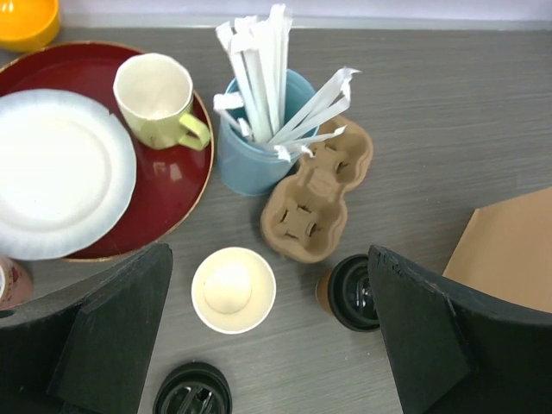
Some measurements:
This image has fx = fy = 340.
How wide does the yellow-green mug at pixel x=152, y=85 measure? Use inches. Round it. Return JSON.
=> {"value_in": 3}
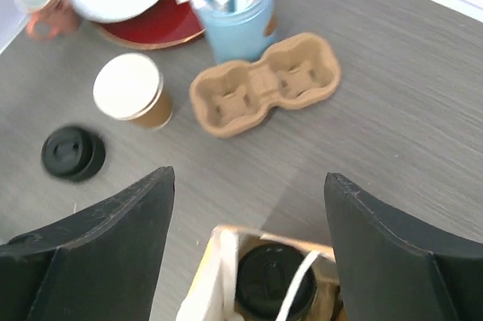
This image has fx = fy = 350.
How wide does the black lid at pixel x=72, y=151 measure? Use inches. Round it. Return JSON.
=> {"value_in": 4}
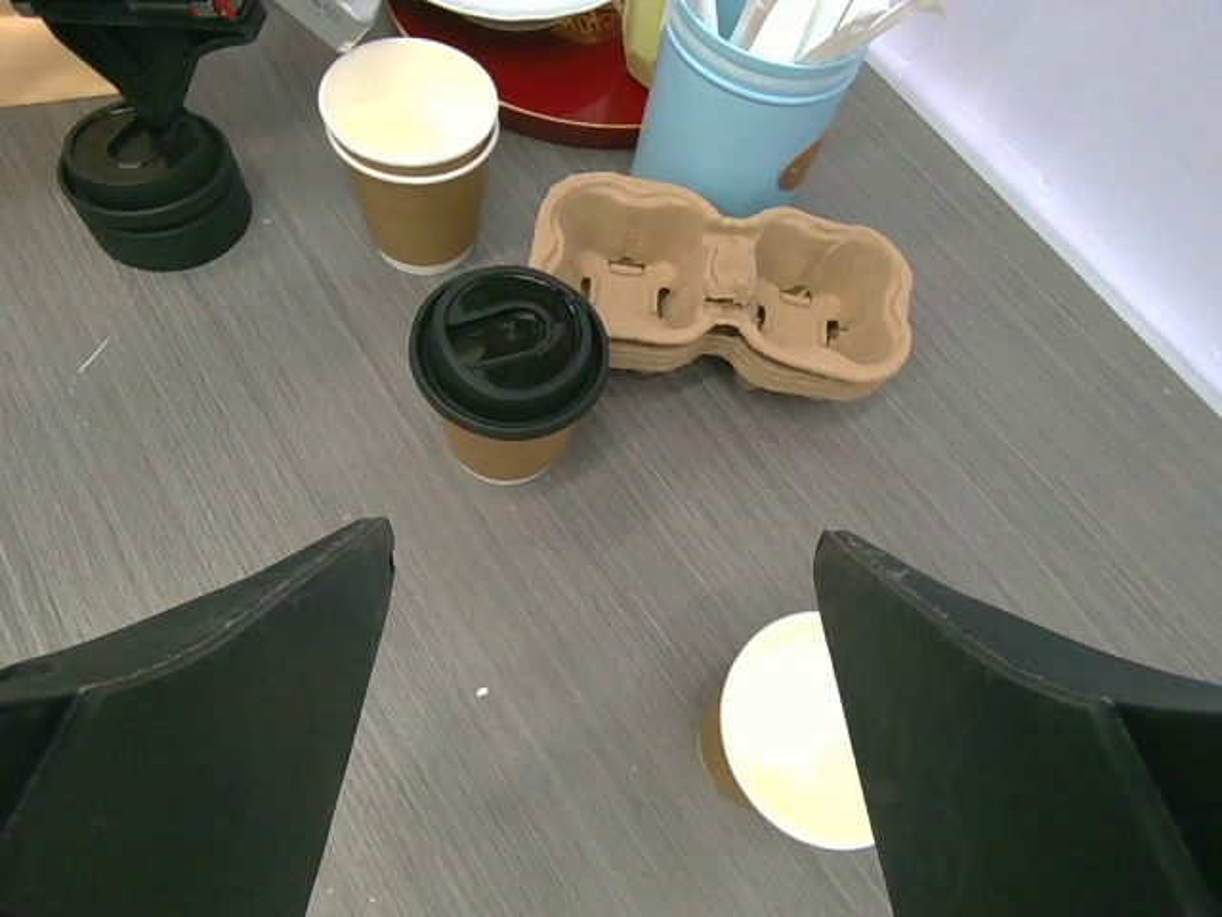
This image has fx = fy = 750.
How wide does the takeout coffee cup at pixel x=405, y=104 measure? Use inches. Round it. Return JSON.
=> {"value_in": 3}
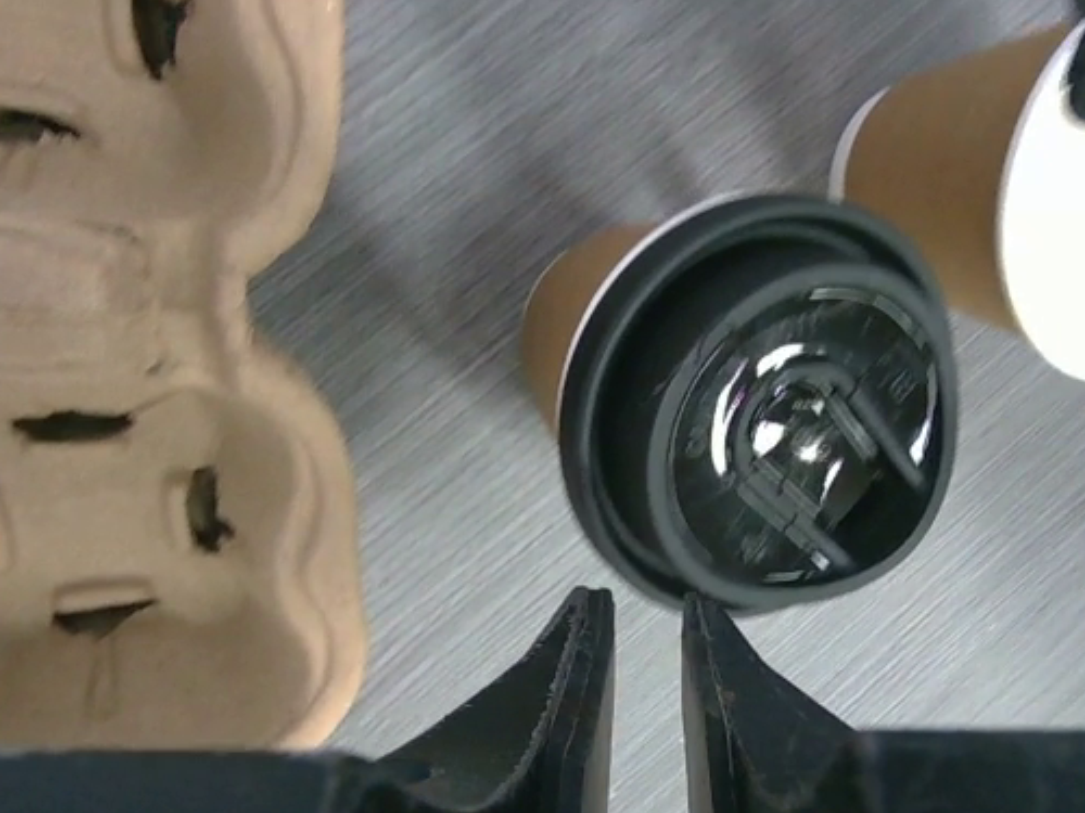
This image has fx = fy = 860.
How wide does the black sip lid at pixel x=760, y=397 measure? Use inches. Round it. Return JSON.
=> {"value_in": 3}
